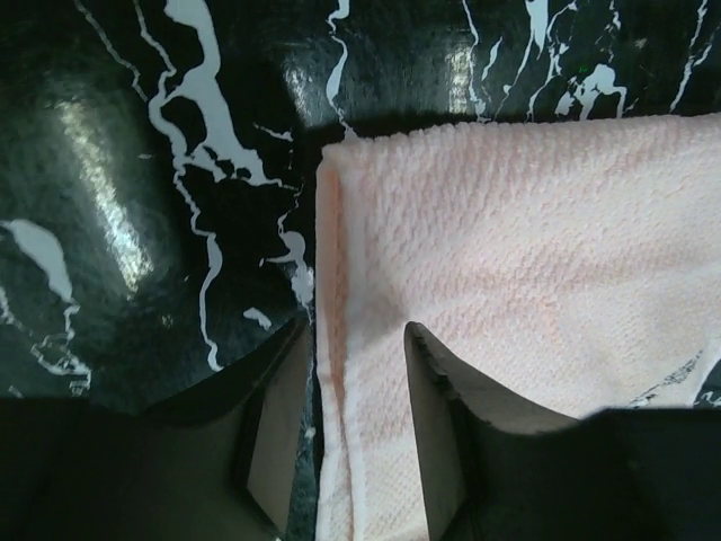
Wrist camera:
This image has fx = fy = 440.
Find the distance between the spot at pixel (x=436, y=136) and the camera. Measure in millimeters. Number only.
137
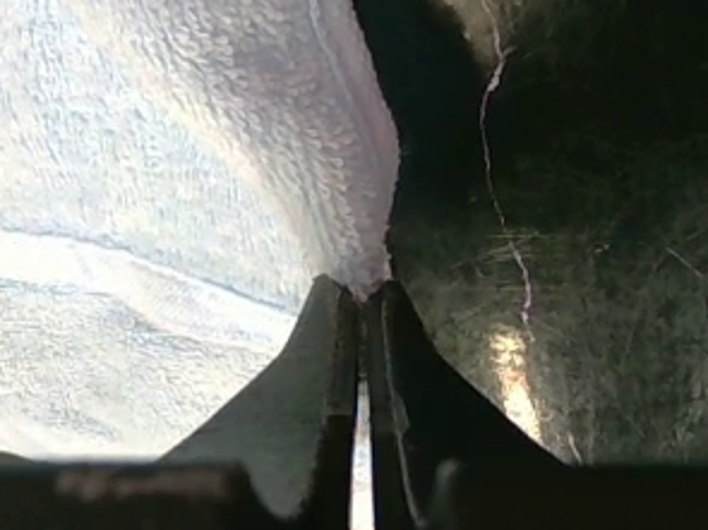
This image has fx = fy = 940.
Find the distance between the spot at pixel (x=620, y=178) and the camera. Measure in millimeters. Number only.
141
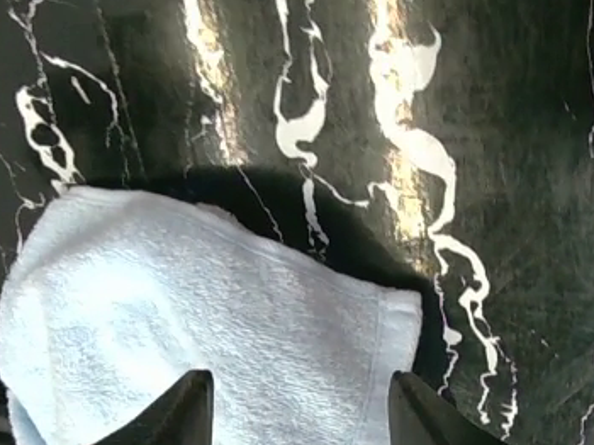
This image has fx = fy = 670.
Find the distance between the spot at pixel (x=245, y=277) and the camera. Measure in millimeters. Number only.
232
